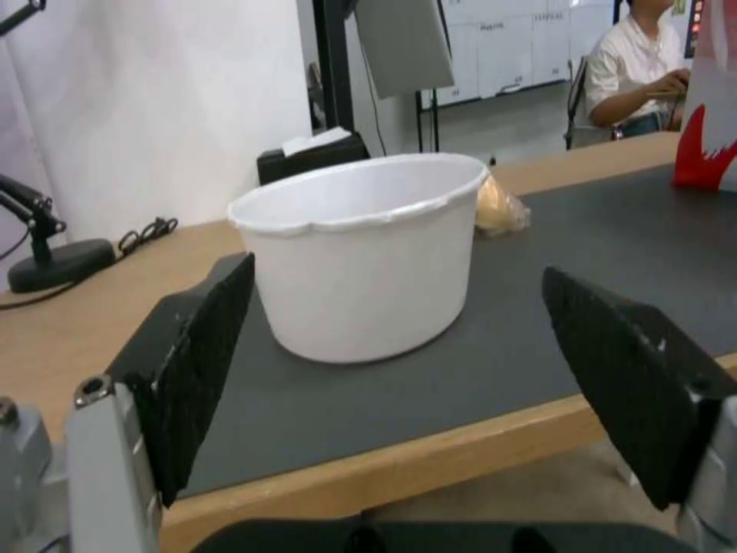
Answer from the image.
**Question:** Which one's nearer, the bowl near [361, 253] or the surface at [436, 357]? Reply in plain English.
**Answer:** Measured from the camera, the closer of the bowl near [361, 253] and the surface at [436, 357] is the bowl near [361, 253].

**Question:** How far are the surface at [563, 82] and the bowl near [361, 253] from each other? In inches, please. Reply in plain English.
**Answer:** Taking depth into account, the surface at [563, 82] and the bowl near [361, 253] are 133 inches apart.

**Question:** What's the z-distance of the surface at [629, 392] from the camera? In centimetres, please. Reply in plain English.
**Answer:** The surface at [629, 392] is at a depth of 9 centimetres.

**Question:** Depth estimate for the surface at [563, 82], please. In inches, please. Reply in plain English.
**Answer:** The distance between the lens and the surface at [563, 82] is 118 inches.

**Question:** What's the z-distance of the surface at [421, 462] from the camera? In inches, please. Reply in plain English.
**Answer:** The surface at [421, 462] has a depth from the camera of 9 inches.

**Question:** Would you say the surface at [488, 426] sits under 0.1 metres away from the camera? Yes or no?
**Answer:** No.

